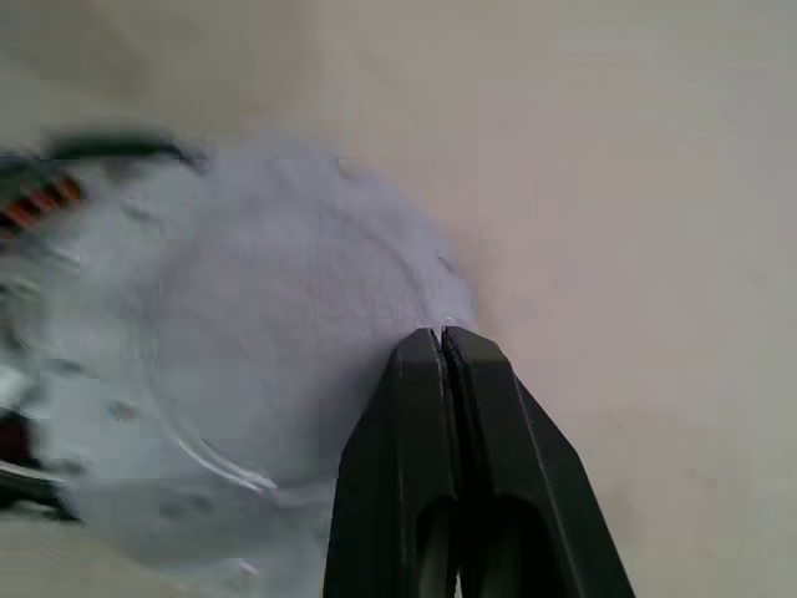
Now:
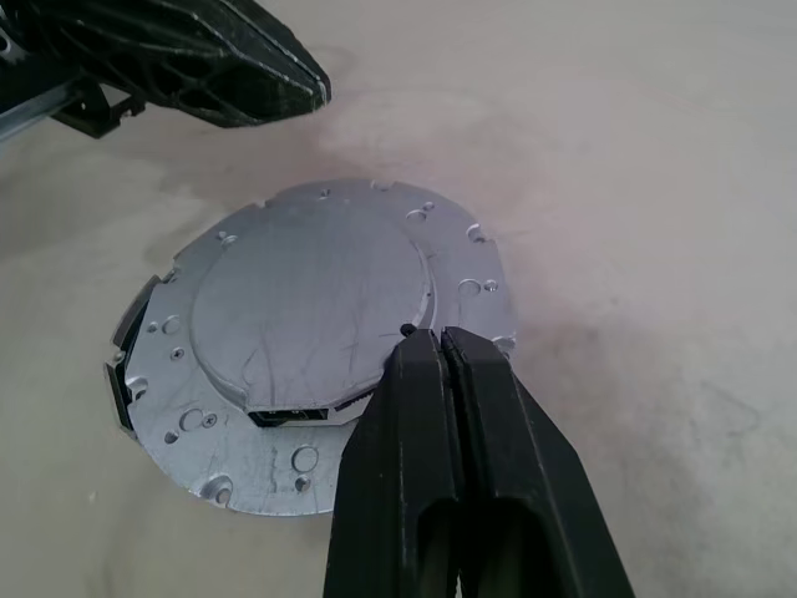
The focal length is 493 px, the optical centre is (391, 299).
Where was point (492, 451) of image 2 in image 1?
on the gripper
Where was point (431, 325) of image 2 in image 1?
moved
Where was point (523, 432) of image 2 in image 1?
on the gripper
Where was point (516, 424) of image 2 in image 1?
on the gripper
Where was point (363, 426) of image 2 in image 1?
on the gripper
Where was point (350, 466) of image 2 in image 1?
on the gripper
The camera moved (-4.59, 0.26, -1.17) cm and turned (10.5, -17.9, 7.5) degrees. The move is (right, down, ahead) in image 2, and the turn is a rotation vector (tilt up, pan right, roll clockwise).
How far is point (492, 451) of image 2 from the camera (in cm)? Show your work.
Same point in image 1: it moves with the camera, so can't triangulate
Depth ≈ 6.1 cm
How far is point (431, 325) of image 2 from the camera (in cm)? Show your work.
Same point in image 1: it moved, so can't triangulate
Depth ≈ 10.6 cm
